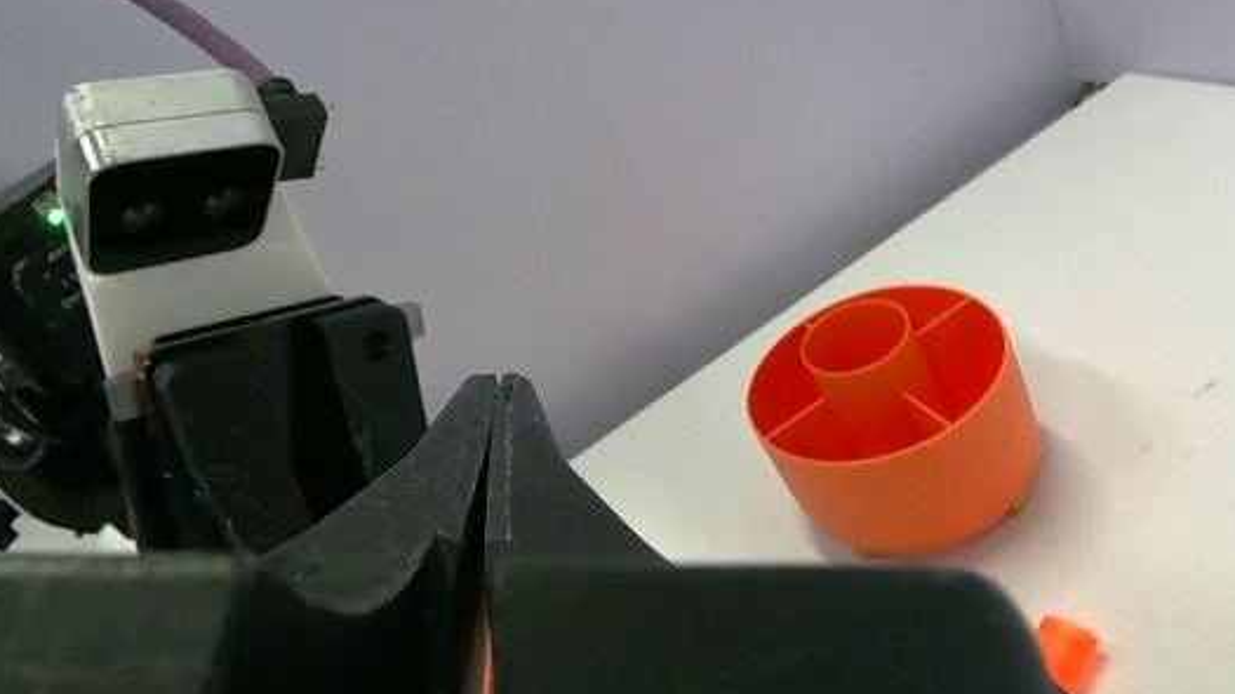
Hey, how wide's the round orange tub at pixel (913,478)? [cm]
Answer:
13.9 centimeters
Depth of the round orange tub at pixel (913,478) from the viewer? [cm]
Answer:
47.2 centimeters
